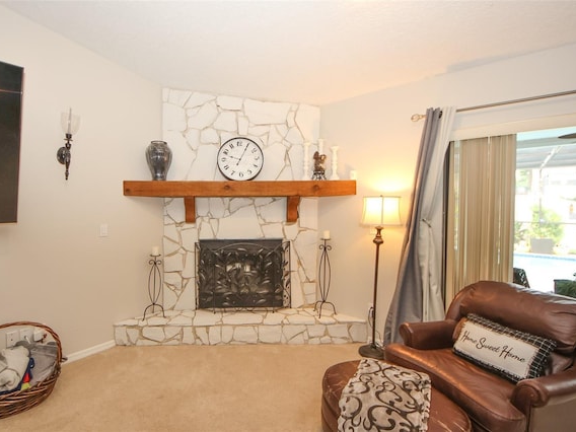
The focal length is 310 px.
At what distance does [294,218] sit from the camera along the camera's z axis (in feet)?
11.3

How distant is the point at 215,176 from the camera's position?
3.35 m

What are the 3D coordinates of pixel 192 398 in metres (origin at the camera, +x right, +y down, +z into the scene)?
(-0.67, 1.26, 2.14)

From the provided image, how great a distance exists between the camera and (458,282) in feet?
8.90

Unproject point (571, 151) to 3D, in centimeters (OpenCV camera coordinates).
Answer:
(261, -59, 293)

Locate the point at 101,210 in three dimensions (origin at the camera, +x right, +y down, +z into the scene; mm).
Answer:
(-1670, -49, 2746)

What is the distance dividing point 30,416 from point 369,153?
3.33m

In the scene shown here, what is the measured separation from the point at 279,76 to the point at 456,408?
2.77m

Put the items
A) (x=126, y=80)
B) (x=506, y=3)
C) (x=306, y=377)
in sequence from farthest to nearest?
(x=126, y=80)
(x=306, y=377)
(x=506, y=3)

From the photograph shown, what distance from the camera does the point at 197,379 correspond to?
2370 millimetres

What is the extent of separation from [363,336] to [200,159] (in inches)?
98.5

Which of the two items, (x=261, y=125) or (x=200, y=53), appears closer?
(x=200, y=53)

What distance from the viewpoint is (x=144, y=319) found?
302 centimetres

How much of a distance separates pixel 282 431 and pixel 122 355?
168 cm

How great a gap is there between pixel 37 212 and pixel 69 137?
634 millimetres

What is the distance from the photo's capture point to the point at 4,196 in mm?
1922

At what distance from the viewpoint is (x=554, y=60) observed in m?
2.31

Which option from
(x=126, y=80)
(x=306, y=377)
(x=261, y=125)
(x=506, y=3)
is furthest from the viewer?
(x=261, y=125)

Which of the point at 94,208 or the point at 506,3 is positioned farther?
the point at 94,208

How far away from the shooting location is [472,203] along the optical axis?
262 cm

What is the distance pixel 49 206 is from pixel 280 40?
219cm

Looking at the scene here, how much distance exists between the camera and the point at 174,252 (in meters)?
3.31
